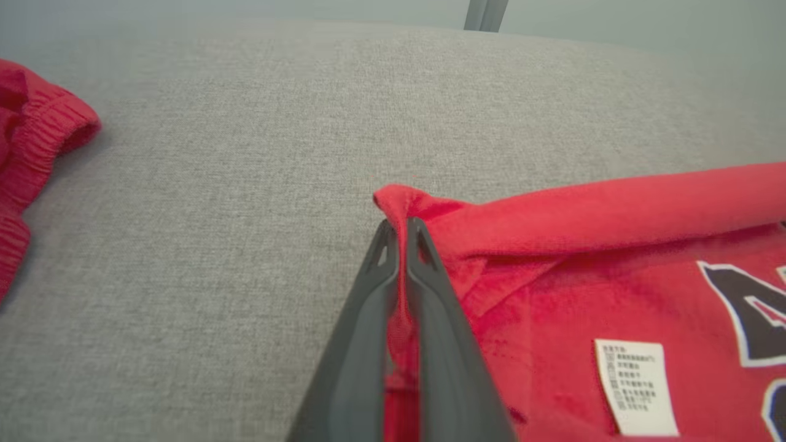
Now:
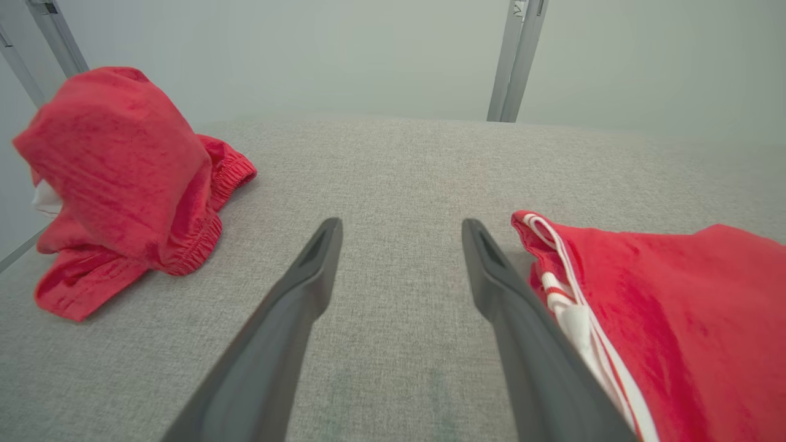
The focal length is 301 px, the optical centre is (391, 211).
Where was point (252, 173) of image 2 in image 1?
[87, 124]
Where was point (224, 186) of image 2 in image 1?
[35, 154]
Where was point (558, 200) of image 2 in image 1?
[595, 156]
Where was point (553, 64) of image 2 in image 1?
out of view
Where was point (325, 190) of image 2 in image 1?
[225, 149]
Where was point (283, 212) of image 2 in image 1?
[147, 197]
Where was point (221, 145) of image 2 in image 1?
[21, 75]
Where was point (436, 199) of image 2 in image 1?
[415, 159]
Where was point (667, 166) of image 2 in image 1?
[711, 101]
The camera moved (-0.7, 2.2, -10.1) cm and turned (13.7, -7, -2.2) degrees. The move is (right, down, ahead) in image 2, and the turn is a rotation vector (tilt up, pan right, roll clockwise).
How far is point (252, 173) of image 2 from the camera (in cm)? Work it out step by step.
In image 1: (87, 124)
Lens distortion: too large to triangulate
Depth by eye ≈ 27.2 cm
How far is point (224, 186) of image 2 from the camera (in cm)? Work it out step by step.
In image 1: (35, 154)
Lens distortion: too large to triangulate
Depth by eye ≈ 25.3 cm
